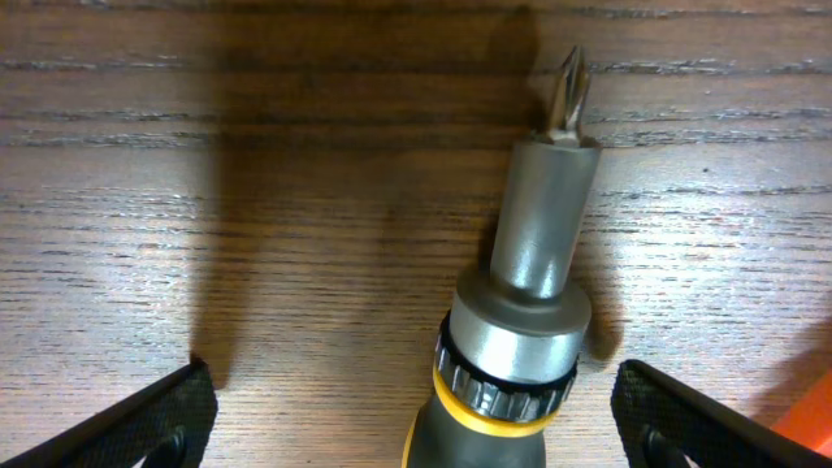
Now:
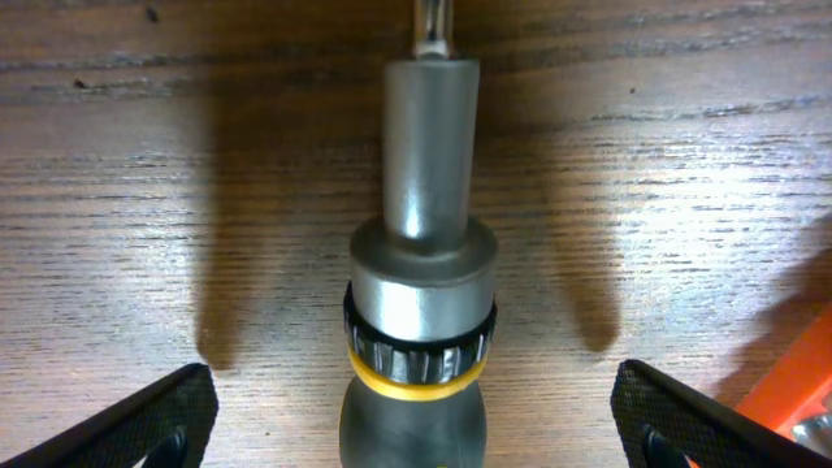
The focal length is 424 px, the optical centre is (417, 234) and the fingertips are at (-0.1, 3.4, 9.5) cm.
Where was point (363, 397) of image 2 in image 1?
[443, 425]
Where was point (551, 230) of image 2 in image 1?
[613, 282]
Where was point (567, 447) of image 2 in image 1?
out of view
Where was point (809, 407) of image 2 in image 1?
[824, 451]
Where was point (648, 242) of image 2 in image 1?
[696, 296]
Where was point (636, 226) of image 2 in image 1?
[688, 282]
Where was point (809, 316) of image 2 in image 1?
[824, 367]
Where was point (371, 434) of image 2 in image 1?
[444, 463]
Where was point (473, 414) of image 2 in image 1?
[536, 450]
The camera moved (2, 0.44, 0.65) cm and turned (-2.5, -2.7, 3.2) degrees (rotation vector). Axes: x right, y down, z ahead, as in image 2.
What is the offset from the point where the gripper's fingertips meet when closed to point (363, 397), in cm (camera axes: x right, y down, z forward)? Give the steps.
Match in image 1: (443, 425)
Lens distortion: small
Corrected for the turn = (443, 425) rotated by (2.5, 2.7, -3.2) degrees = (472, 402)
Parallax in x = 472 - 363 = 109 px
Pixels from centre = 472 - 417 = 55 px
Depth = (focal length · move right - pixels from centre · move ahead) / parallax = (424 · 2 - 55 · 0.65) / 109 = (848 - 35.75) / 109 = 812.25 / 109 = 7.5 cm
Right of the camera = (x - centre x) · depth / focal length = (363 - 417) · 7.5 / 424 = -1.0 cm
Down from the camera = (y - centre y) · depth / focal length = (397 - 234) · 7.5 / 424 = 2.9 cm
Offset = (right, down, depth) - fingertips = (-1.0, 2.9, 7.5) - (-0.1, 3.4, 9.5) = (-0.9, -0.5, -2.0) cm
Between the fingers? maybe
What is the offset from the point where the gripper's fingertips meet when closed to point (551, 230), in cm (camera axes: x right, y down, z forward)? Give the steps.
Match in image 1: (613, 282)
Lens distortion: small
Corrected for the turn = (613, 282) rotated by (2.5, 2.7, -3.2) degrees = (639, 252)
Parallax in x = 639 - 551 = 88 px
Pixels from centre = 639 - 417 = 222 px
Depth = (focal length · move right - pixels from centre · move ahead) / parallax = (424 · 2 - 222 · 0.65) / 88 = (848 - 144.3) / 88 = 703.7 / 88 = 8.0 cm
Right of the camera = (x - centre x) · depth / focal length = (551 - 417) · 8.0 / 424 = 2.5 cm
Down from the camera = (y - centre y) · depth / focal length = (230 - 234) · 8.0 / 424 = -0.1 cm
Offset = (right, down, depth) - fingertips = (2.5, -0.1, 8.0) - (-0.1, 3.4, 9.5) = (2.6, -3.5, -1.5) cm
Between the fingers? no
